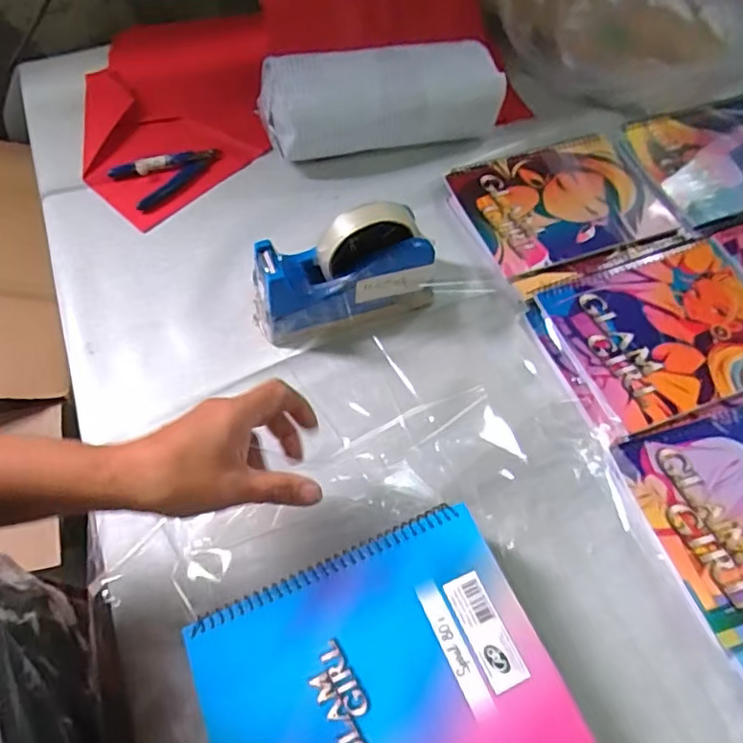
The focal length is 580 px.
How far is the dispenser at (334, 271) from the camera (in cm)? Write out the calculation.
Edge pixels: (254, 302), (431, 243)
Actual size: about 16.4 cm
Size in the image = sqrt((431 - 254)^2 + (302 - 243)^2) = 187 px
Distance = focal length * actual size / size in the image = 580 * 16.4 / 187 = 50.9 cm
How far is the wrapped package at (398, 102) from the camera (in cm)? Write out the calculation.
Edge pixels: (258, 111), (507, 82)
Actual size: about 28.1 cm
Size in the image = sqrt((507 - 258)^2 + (111 - 82)^2) = 251 px
Distance = focal length * actual size / size in the image = 580 * 28.1 / 251 = 64.9 cm
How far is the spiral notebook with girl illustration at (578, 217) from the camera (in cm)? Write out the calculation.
Edge pixels: (445, 178), (681, 229)
Actual size: about 25.0 cm
Size in the image = sqrt((681 - 445)^2 + (229 - 178)^2) = 241 px
Distance = focal length * actual size / size in the image = 580 * 25.0 / 241 = 60.2 cm
